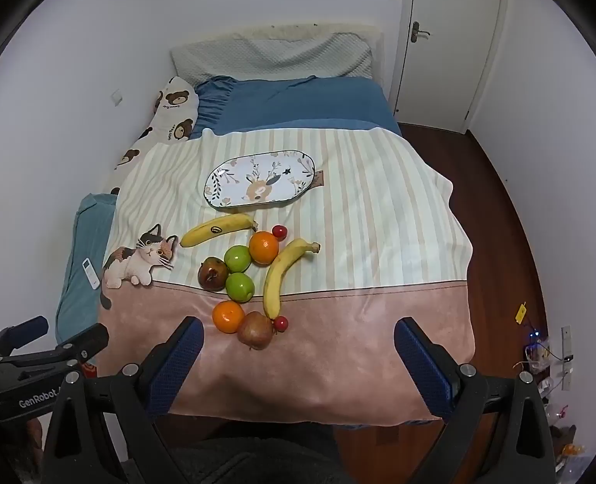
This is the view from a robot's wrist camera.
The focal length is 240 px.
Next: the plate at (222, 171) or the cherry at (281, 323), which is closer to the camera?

the cherry

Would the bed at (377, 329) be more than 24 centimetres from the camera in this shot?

yes

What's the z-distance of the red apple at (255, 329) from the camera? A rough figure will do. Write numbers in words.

forty centimetres

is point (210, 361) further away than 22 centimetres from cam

yes

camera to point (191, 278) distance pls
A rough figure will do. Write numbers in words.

forty-eight centimetres

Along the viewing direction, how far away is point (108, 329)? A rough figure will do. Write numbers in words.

forty-one centimetres

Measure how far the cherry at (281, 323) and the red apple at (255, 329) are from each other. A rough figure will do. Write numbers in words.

five centimetres

